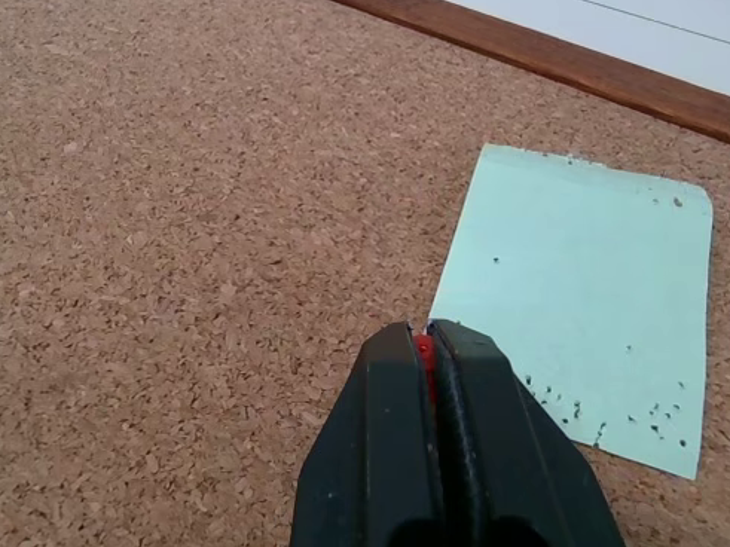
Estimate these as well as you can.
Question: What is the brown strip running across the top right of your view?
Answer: A wooden edge or frame

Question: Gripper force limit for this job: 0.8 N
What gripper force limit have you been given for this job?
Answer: My gripper force limit for this job is 0.8 N.

Question: Now find how far the spot at pixel (588, 146) is from the green note at (586, 302). (Unit: cm)
Answer: 5.1 centimetres

Question: camera to the green note at (586, 302) distance pls
(Unit: cm)
Answer: 11.5 centimetres

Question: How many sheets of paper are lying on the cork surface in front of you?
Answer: There is one sheet of paper on the cork.

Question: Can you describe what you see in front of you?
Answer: I see a speckled brown cork surface with a pale green piece of paper on the right, dotted with small dark specks. My dark gripper fingers reach in from the bottom, with a bit of red showing between them. A brown wooden edge and a white area are at the top right.

